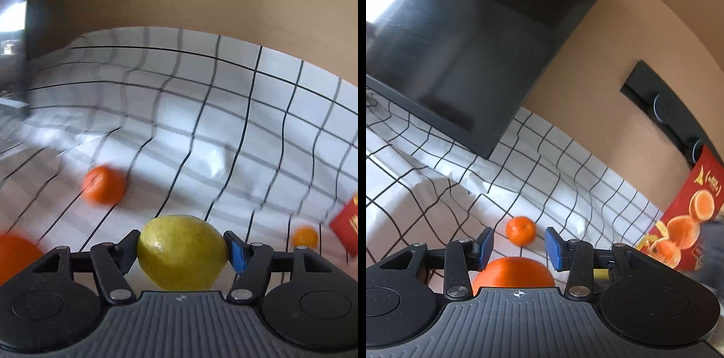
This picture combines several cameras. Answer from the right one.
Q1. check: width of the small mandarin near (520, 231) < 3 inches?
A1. yes

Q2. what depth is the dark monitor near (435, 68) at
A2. ~22.3 centimeters

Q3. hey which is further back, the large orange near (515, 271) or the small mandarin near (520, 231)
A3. the small mandarin

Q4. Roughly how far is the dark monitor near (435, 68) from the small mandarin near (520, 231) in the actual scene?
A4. ~25.1 centimeters

